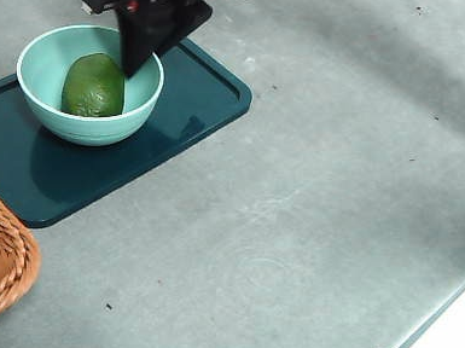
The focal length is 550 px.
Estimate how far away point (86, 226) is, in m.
0.44
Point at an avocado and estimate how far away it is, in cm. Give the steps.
Pixel: (94, 85)
Edge pixels: (64, 85), (123, 85)
Span in the image = 123 - 64 = 59 px
True span ≈ 5.1 cm
Depth = focal length * true span / span in the image = 550 * 5.1 / 59 = 47.5 cm
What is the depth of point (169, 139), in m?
0.50
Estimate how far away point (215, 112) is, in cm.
52.2
